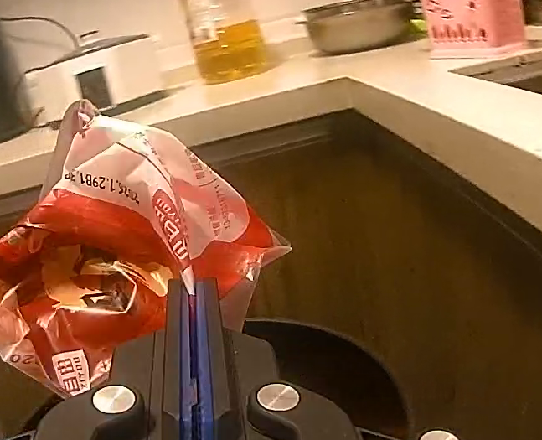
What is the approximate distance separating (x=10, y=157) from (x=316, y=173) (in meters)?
0.513

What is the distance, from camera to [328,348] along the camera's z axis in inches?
12.70

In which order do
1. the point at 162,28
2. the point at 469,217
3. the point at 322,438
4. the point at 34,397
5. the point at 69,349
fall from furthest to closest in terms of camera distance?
the point at 162,28
the point at 34,397
the point at 469,217
the point at 69,349
the point at 322,438

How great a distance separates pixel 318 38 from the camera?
1103 millimetres

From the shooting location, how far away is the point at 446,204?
53.8 cm

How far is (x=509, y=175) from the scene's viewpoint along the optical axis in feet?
1.047

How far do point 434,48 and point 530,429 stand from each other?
22.33 inches

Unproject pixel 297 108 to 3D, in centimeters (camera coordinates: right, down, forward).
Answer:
(4.2, -16.4, 76.0)

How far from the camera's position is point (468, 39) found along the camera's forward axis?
67.9 cm

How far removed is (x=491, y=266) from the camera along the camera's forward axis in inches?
17.81

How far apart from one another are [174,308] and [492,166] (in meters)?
0.297

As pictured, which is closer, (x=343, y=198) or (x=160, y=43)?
(x=343, y=198)

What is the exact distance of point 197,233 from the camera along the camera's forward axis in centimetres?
13.5

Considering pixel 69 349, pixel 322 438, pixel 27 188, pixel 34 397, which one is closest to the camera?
pixel 322 438

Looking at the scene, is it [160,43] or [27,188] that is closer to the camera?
[27,188]

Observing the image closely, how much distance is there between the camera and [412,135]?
1.670ft

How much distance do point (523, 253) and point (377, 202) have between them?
0.450 metres

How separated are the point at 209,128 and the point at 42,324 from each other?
0.652m

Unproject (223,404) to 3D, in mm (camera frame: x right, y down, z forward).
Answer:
(-7, 32, 85)

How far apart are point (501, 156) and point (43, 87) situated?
94.2cm

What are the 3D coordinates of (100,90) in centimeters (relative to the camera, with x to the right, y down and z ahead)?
(-33.0, -25.2, 95.4)

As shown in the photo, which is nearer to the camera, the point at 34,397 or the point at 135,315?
the point at 135,315

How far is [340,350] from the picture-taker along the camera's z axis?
315 millimetres
